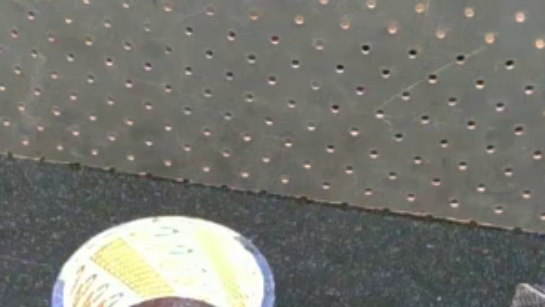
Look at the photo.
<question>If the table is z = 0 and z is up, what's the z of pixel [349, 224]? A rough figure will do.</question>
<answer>0 millimetres</answer>
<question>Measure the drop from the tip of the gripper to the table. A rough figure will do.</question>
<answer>161 millimetres</answer>
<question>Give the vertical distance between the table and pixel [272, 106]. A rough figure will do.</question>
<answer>60 millimetres</answer>
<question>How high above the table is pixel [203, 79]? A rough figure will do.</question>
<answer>73 millimetres</answer>
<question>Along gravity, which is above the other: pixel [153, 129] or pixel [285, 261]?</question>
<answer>pixel [153, 129]</answer>
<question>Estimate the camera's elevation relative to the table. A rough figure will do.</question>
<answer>237 millimetres</answer>
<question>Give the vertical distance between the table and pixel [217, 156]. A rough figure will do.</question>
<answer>21 millimetres</answer>
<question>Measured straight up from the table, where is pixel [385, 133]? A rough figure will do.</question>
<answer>52 millimetres</answer>
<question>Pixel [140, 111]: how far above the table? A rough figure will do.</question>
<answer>46 millimetres</answer>
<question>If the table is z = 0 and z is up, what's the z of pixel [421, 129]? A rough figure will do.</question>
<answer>59 millimetres</answer>
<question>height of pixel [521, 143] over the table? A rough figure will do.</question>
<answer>58 millimetres</answer>
